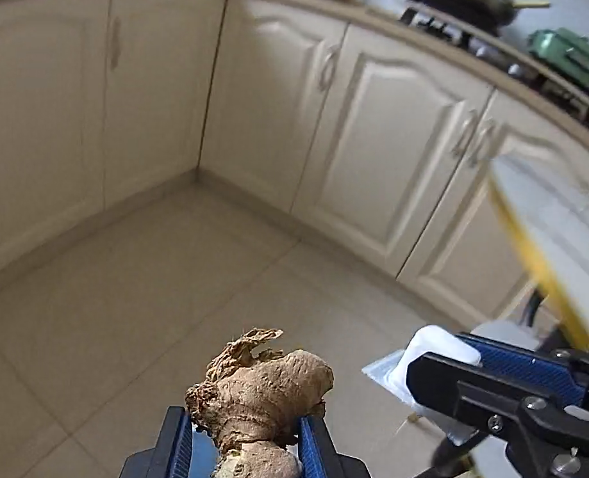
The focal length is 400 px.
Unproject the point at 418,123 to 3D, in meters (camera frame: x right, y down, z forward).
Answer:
(0.337, -0.325, 1.059)

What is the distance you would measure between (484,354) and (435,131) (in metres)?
1.00

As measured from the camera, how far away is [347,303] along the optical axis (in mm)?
1305

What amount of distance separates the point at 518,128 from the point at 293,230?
0.85m

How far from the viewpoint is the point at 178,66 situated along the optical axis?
1.16 metres

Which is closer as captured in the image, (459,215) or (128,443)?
(128,443)

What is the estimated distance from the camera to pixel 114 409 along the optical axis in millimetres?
816

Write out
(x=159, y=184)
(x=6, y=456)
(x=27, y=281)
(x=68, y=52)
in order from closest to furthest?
(x=6, y=456) → (x=68, y=52) → (x=27, y=281) → (x=159, y=184)

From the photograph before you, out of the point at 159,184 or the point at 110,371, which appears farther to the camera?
the point at 159,184

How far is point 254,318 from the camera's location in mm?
1152

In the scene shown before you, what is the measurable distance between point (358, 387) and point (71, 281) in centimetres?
87.2

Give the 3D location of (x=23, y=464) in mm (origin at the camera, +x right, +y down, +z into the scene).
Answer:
(-576, 458, 636)

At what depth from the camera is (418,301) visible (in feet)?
4.30

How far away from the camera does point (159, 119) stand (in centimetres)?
122.2

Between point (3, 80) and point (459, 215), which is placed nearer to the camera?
point (3, 80)

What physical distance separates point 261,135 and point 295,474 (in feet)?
4.32

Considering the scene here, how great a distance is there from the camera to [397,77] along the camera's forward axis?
102.9 cm

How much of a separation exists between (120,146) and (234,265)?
0.52 m

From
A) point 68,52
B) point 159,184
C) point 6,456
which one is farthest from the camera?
point 159,184

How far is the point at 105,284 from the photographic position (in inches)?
43.16

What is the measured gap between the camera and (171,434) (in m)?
0.10

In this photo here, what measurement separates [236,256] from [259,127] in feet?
1.44

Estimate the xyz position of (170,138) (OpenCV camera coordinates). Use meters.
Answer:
(-0.403, -0.352, 1.322)
